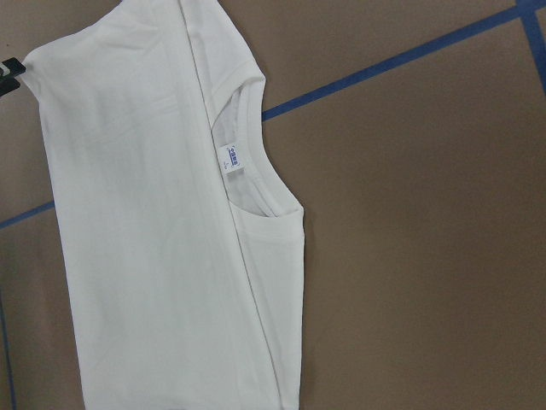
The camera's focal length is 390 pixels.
Estimate how far from the lens the spot at (207, 328) is. Measure in centimeters.
=> About 44.0 centimetres.
Estimate how far from the lens the spot at (511, 67) is. Measure in centimeters.
=> About 31.1 centimetres.
Estimate how far from the lens the spot at (282, 235) is. Measure in centimeters.
=> About 39.9 centimetres.
Estimate how far from the lens the spot at (165, 396) is. Measure in centimeters.
=> About 46.2 centimetres.
Estimate how far from the lens the spot at (468, 302) is. Measure in centimeters.
=> About 32.3 centimetres.
Estimate how far from the lens the spot at (431, 66) is. Measure in centimeters.
=> About 33.9 centimetres.
Need depth of the spot at (126, 127) from the camera. Measure in centimeters.
=> About 50.7 centimetres.
